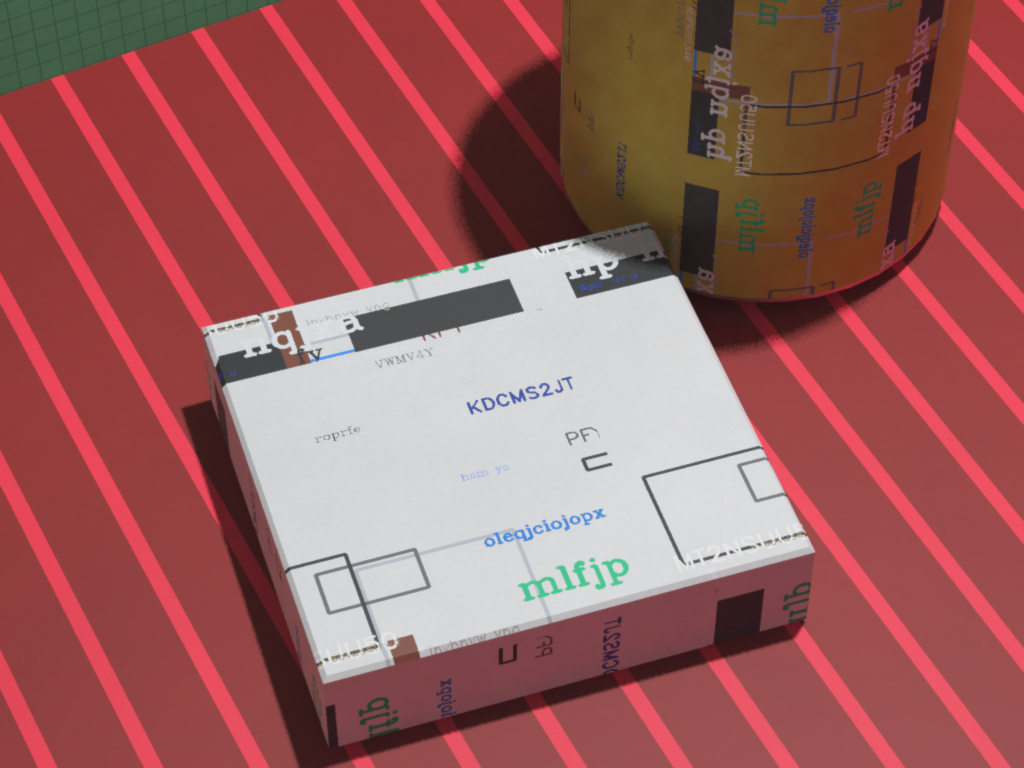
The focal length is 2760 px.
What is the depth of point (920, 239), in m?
0.52
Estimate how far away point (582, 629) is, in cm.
44.4
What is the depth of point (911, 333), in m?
0.51
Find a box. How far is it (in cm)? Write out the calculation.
Location: (501, 481)
Edges: (259, 540), (742, 408)
Apparent size = sqrt((742 - 259)**2 + (540 - 408)**2) = 501 px
Real size ~ 8.5 cm
Distance from the camera = focal length * real size / apparent size = 2760 * 8.5 / 501 = 46.8 cm
